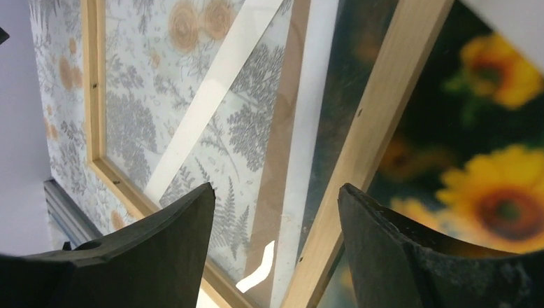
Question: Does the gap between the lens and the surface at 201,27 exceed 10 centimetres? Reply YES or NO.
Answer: YES

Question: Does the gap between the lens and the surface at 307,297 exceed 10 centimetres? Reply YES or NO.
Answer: YES

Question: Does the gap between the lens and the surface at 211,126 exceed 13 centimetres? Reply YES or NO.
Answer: YES

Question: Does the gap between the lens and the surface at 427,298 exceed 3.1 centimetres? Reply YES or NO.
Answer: YES

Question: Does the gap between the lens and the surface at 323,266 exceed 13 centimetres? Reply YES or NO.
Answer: YES

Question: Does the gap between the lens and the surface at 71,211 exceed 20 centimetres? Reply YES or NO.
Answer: YES

